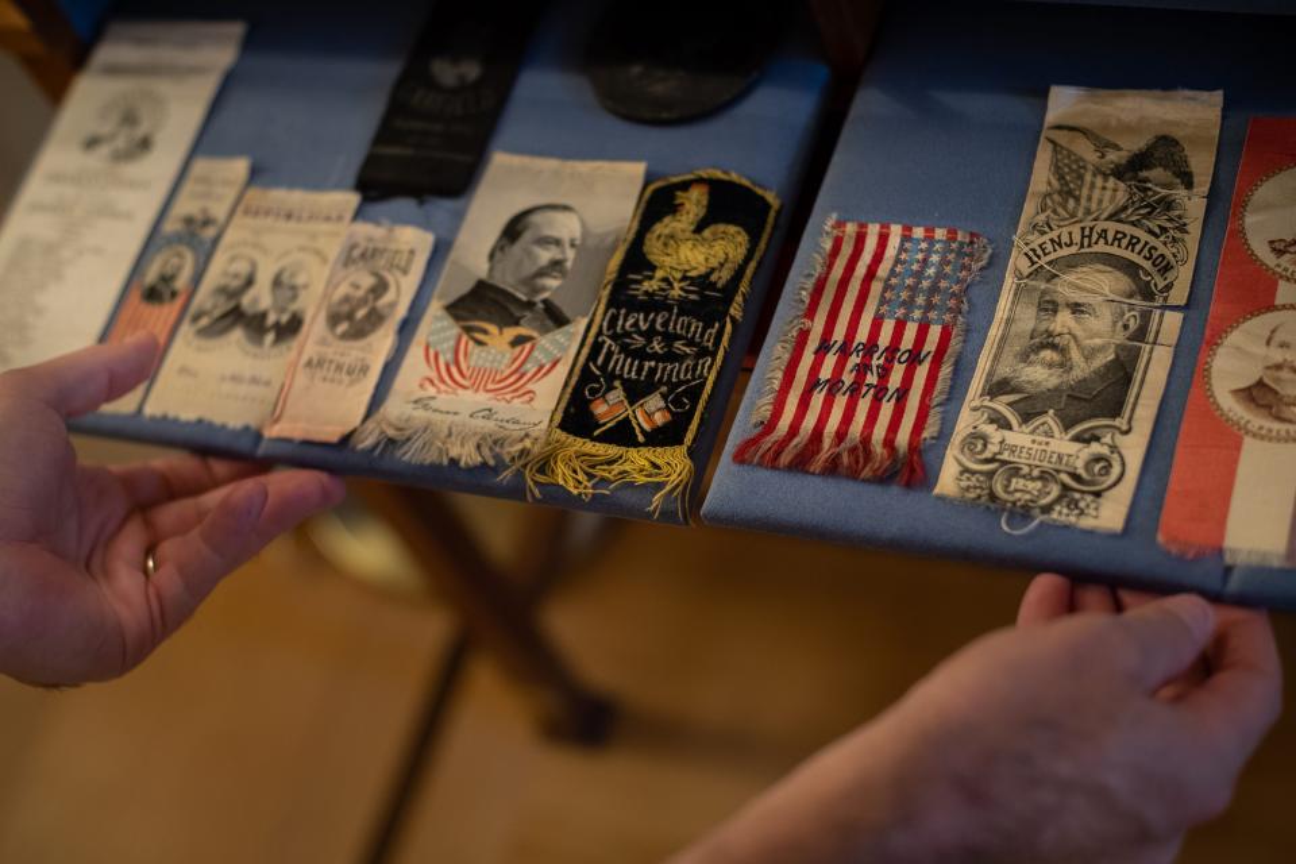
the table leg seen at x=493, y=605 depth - 4.7 feet
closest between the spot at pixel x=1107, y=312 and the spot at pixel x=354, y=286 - the spot at pixel x=1107, y=312
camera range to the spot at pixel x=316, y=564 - 5.8 feet
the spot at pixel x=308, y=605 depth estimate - 5.7 feet
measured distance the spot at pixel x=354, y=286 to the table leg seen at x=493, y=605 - 1.2 feet
